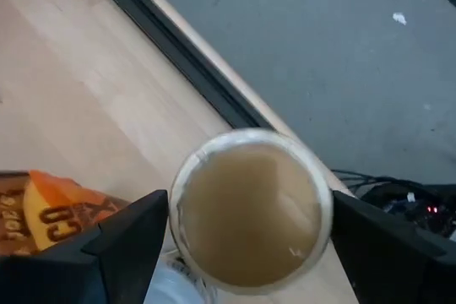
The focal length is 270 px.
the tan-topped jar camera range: 9.6 cm
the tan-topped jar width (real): 5.7 cm
